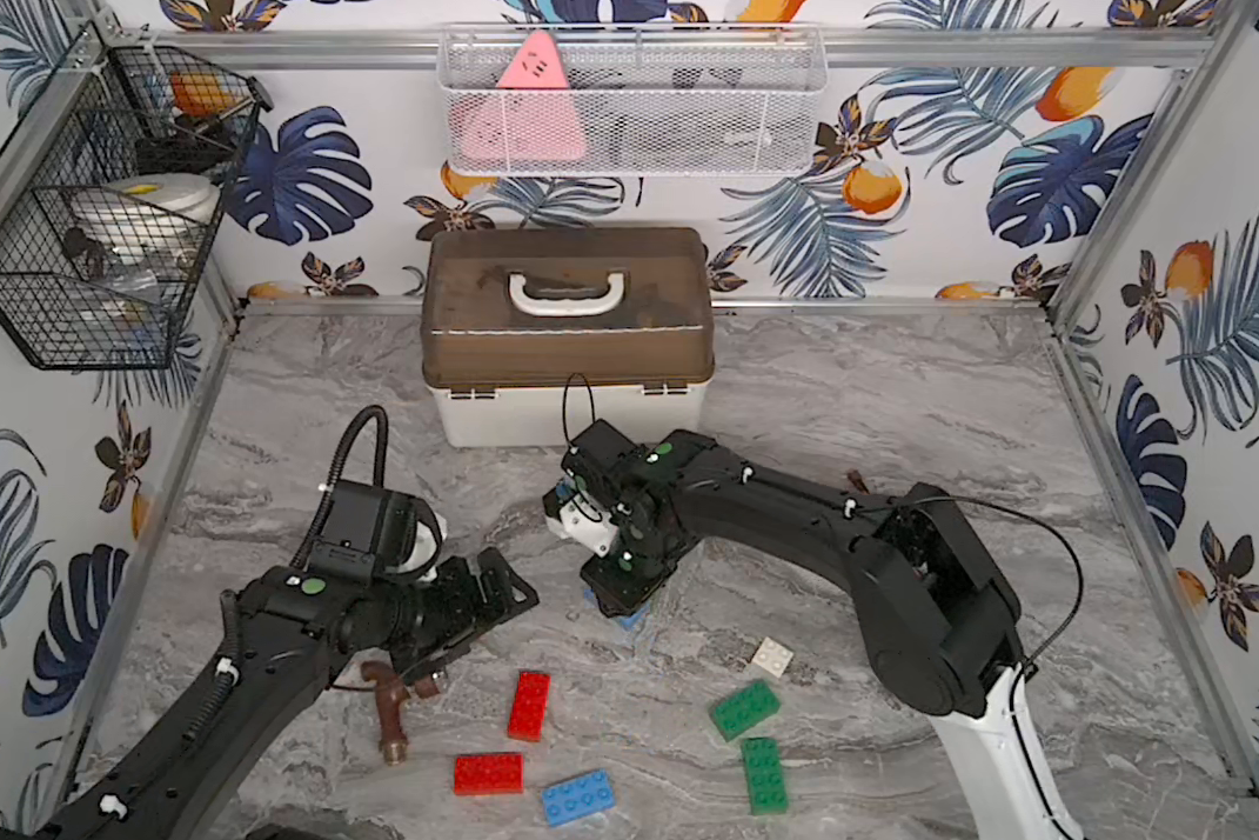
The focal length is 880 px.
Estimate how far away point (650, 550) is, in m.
0.809
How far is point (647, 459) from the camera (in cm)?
73.4
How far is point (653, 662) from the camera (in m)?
0.916
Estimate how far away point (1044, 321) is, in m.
1.259
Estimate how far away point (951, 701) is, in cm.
55.6
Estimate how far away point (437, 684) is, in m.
0.870
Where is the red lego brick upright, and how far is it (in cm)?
(526, 712), 86.7 cm
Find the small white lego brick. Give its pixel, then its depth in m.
(771, 655), 0.904 m
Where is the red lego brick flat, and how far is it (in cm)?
(473, 771), 83.2 cm
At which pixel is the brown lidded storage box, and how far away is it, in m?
(509, 355), 0.972 m
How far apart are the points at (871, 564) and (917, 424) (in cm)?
61.9
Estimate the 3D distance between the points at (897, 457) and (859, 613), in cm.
55.7
